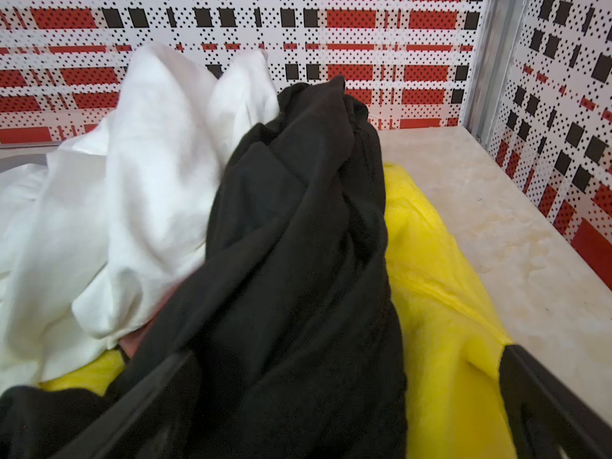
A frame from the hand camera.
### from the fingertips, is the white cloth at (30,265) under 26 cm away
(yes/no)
Yes.

